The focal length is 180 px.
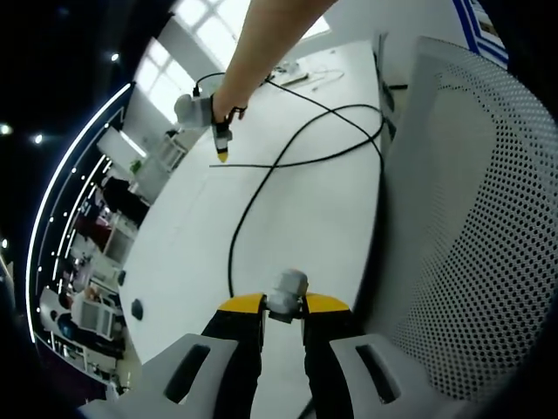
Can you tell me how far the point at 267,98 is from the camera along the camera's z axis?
86.5cm

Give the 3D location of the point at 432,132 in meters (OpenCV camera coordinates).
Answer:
(0.141, -0.075, 0.120)

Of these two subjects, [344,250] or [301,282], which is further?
[344,250]

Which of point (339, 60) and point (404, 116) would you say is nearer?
point (404, 116)

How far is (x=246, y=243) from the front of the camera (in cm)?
35.6

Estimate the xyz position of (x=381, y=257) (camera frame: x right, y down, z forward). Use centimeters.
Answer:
(13.4, 6.2, 22.1)

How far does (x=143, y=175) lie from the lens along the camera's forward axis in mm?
1257

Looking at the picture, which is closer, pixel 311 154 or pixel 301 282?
pixel 301 282

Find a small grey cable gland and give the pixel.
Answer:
[286, 291]

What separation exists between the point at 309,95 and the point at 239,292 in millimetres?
699

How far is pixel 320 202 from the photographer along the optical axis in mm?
317

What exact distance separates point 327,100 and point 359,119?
0.642 ft

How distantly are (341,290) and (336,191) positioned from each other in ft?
0.546

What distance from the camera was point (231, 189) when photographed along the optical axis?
0.498m

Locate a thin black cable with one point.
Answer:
(247, 209)

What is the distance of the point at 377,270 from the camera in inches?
8.51

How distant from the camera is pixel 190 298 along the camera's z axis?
35.0 cm

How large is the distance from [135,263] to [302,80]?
124.7 cm

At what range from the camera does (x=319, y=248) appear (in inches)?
10.68
